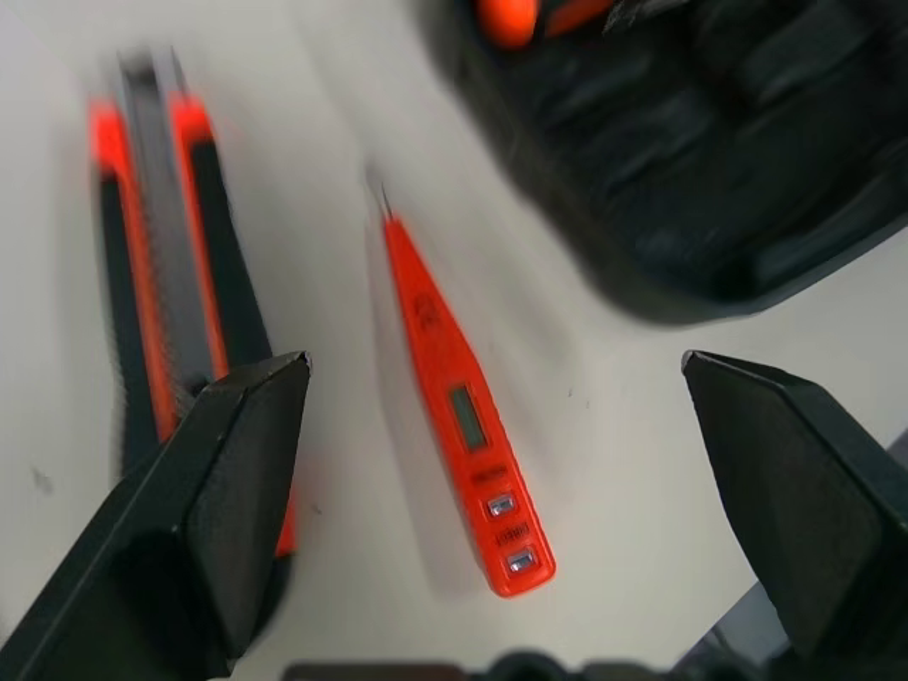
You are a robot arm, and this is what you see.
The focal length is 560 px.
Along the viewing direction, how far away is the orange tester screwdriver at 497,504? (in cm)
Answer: Somewhere near 13.9 cm.
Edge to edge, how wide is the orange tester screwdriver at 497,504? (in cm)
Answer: The orange tester screwdriver at 497,504: about 1.6 cm.
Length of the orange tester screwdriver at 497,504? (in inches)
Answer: Approximately 4.5 in.
